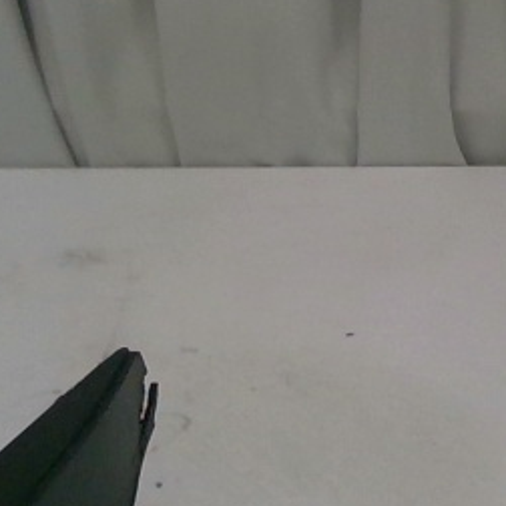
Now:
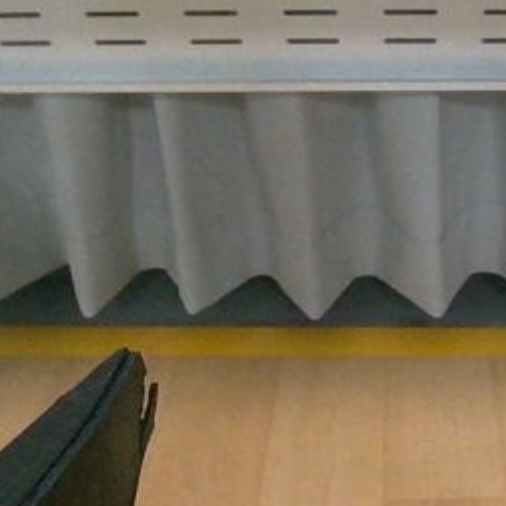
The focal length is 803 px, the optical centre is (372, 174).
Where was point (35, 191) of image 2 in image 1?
hidden
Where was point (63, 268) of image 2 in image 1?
hidden
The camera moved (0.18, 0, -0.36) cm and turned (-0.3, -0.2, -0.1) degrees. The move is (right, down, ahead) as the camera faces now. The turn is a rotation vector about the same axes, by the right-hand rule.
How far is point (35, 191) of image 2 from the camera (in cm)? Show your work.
Match in image 1: hidden, so can't triangulate
Depth ≈ 91.2 cm
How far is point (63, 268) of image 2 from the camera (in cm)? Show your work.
Match in image 1: hidden, so can't triangulate
Depth ≈ 100.5 cm
